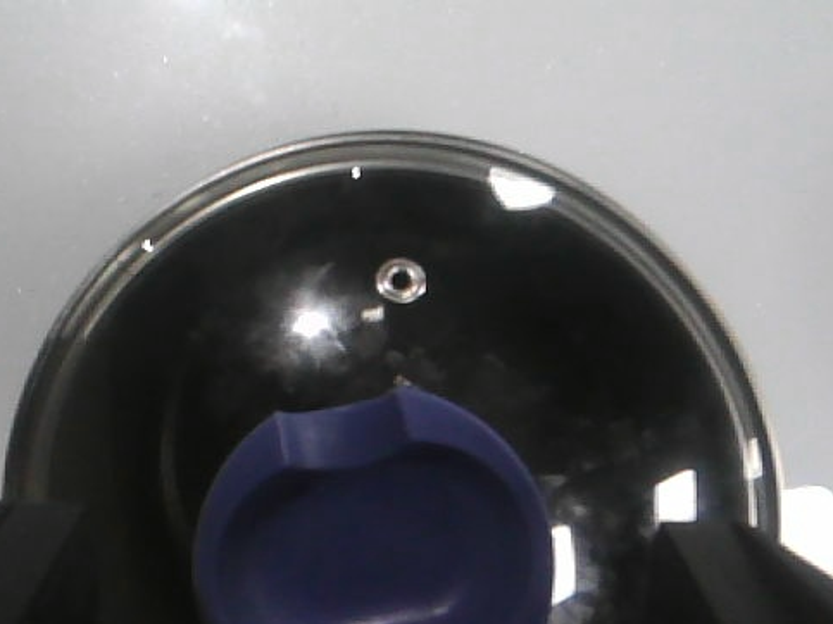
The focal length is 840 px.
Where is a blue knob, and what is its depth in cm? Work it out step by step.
Pixel: (375, 559)
Edge pixels: (199, 599), (550, 531)
Apparent size = sqrt((550 - 199)**2 + (599 - 531)**2) = 358 px
Actual size ~ 6.1 cm
Distance from the camera = focal length * actual size / apparent size = 840 * 6.1 / 358 = 14.3 cm
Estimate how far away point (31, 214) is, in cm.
28.7
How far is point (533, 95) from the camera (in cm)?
27.8
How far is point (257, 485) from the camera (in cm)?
14.4
